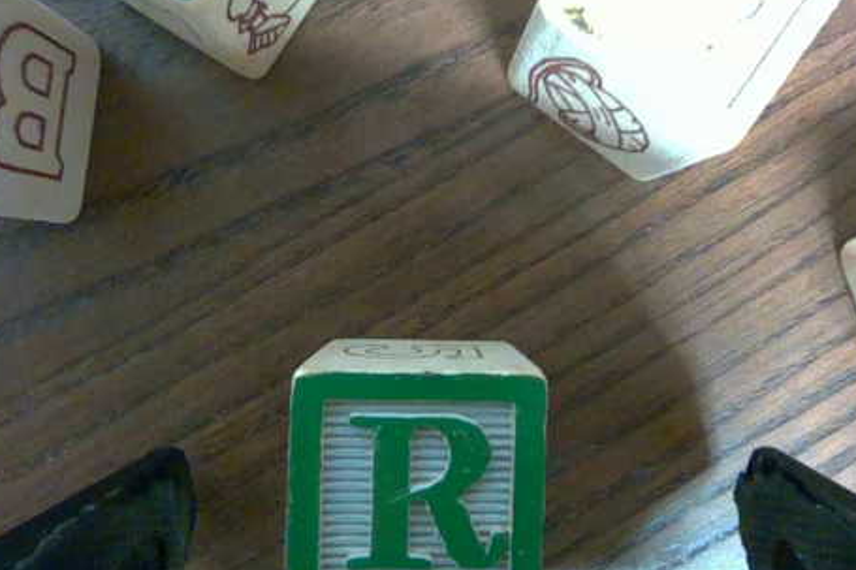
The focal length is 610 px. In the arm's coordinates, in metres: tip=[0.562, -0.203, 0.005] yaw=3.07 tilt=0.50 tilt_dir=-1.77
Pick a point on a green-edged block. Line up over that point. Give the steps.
Green-edged block: at (420, 414)
Going straight down, the gripper lands at: (454, 483)
Gap right in the picture ≈ -0.005 m
Gap up in the picture ≈ 0.017 m
Picture right, in the arm's axes = (cos(yaw), sin(yaw)) = (cos(3.07), sin(3.07)) = (-0.997, 0.072)
Picture up, in the arm's axes = (-sin(yaw), cos(yaw)) = (-0.072, -0.997)
Move = gap right × picture right + gap up × picture up = -0.005 × (-0.997, 0.072) + 0.017 × (-0.072, -0.997) = (0.004, -0.017) m
New position = tip + move = (0.562, -0.203) + (0.004, -0.017) = (0.566, -0.220) m
Distance to move = √(0.004² + (-0.017)²) = 0.017 m
Lined up before moving (within 0.02 m)? 0.017 < 0.02, so yes
